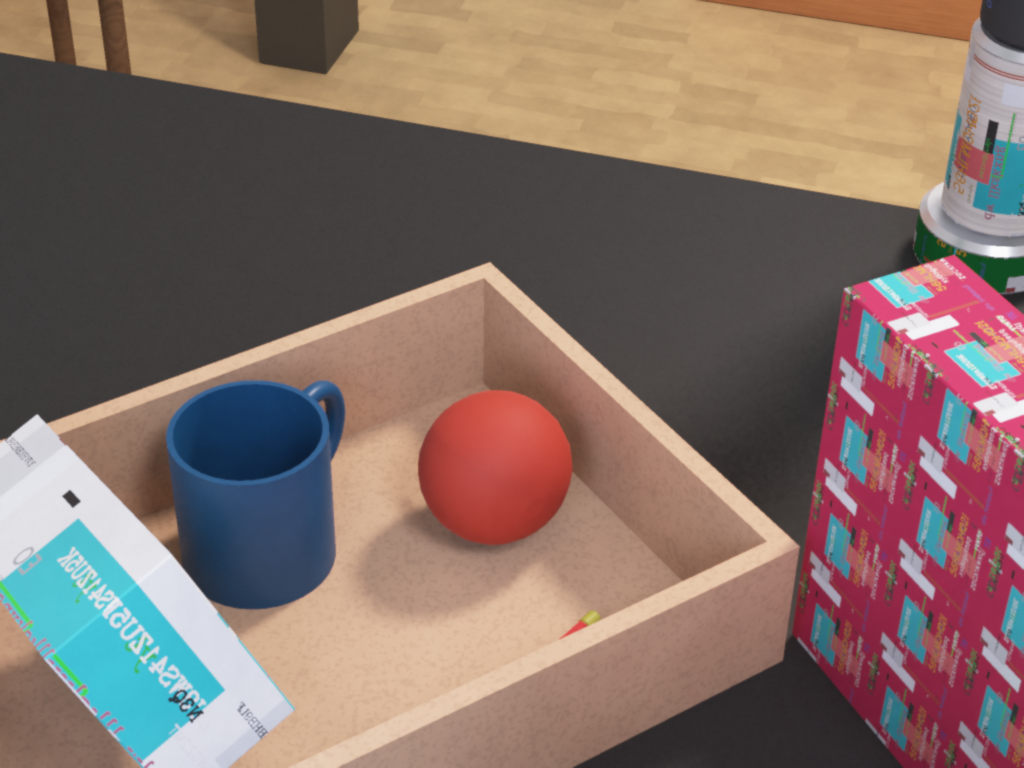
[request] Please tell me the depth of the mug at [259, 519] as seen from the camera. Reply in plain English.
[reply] Maybe 35.8 inches.
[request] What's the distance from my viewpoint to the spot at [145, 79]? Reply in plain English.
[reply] Approximately 52.8 inches.
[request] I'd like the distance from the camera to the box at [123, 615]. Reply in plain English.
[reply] Looks like 29.2 inches.
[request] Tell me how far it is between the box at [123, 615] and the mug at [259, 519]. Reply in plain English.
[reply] Estimated: 6.8 inches.
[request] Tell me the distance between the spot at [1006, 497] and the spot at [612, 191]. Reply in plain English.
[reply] approx 21.1 inches
